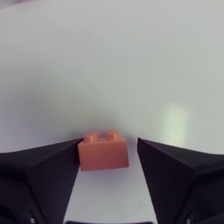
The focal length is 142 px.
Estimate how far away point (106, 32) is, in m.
0.127
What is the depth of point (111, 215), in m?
0.110
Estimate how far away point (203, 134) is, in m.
0.122
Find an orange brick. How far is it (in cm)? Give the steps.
Pixel: (104, 152)
Edge pixels: (78, 153), (127, 148)
Size in the image = sqrt((127 - 78)^2 + (153 - 148)^2) = 49 px
Physical size: about 3.6 cm
Depth = focal length * physical size / size in the image = 142 * 3.6 / 49 = 10.4 cm
